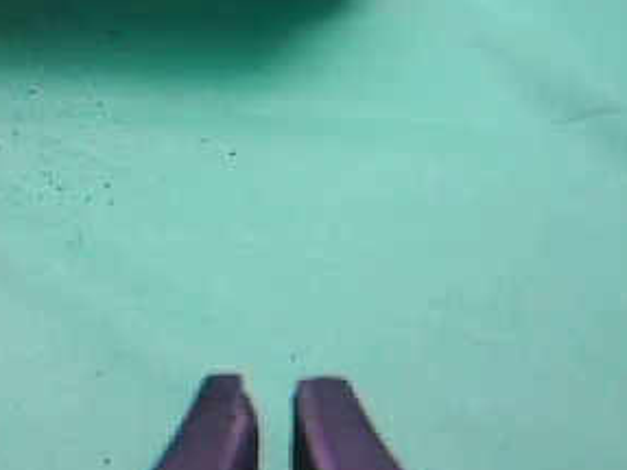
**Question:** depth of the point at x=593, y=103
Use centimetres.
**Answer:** around 38.5 cm

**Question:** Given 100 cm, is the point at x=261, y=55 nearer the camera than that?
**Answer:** yes

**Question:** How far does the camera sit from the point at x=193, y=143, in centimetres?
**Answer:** around 37.3 cm

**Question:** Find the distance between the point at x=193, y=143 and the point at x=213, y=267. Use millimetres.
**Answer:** around 64 mm

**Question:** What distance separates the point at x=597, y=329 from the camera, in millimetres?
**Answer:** around 306 mm

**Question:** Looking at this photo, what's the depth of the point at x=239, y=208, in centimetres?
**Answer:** around 34.6 cm

